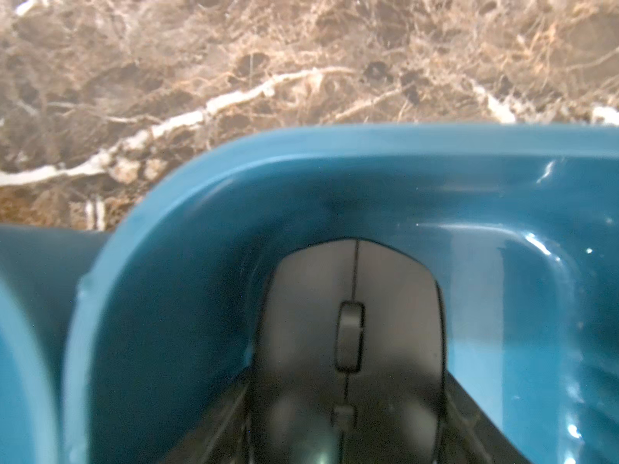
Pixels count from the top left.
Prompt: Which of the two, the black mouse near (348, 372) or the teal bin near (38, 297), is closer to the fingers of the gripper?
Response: The black mouse is nearest.

